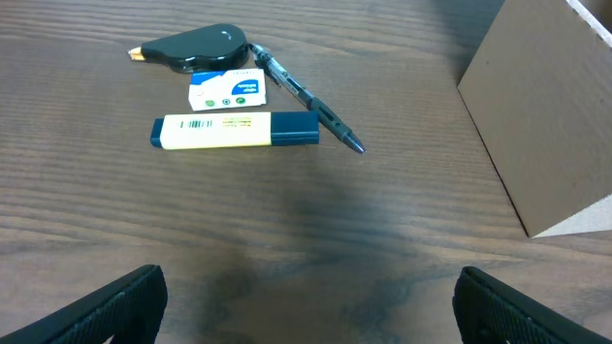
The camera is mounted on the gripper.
So is the surface at (316,234) further from the camera than 100 millimetres, would you say? Reply YES or NO.
YES.
In three-dimensional space, how far apart are the surface at (499,238) and the surface at (384,99), in millimetres? Just the number.
130
Need depth of the surface at (571,125) from the camera. (in millimetres) Just the number.
156
Give the depth of the surface at (346,241) relative to the camera. (in millimetres) Just the number.
193
Measured from the camera, is the surface at (224,282) farther than the surface at (384,99)? Reply YES or NO.
NO.
